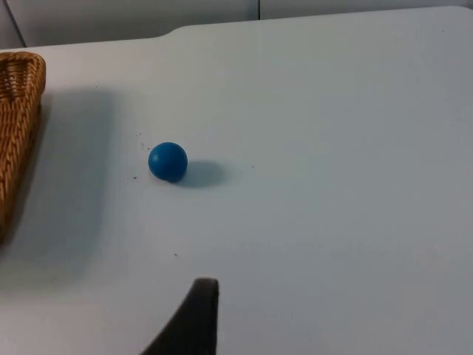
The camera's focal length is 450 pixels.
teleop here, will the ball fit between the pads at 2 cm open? Nope.
